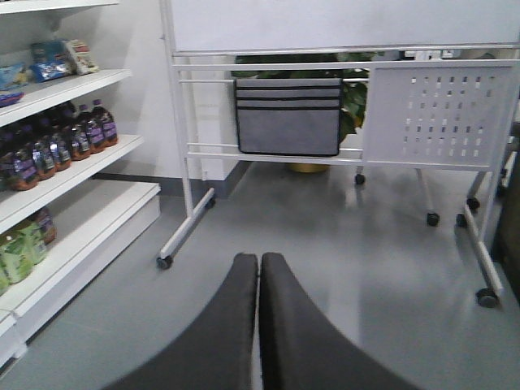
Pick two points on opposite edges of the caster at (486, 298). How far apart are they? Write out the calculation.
Real size ≈ 6.1 cm
Endpoints: (476, 298), (497, 298)
Size in pixels = 497 - 476 = 21 px
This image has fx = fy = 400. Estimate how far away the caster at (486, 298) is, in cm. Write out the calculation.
Distance from the camera = focal length · real size / size in pixels = 400 · 6.1 / 21 = 116.2 cm
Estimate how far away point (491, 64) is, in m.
1.269
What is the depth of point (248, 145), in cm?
160.5
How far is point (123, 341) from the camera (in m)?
1.300
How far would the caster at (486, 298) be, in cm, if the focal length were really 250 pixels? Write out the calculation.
Distance from the camera = focal length · real size / size in pixels = 250 · 6.1 / 21 = 72.6 cm
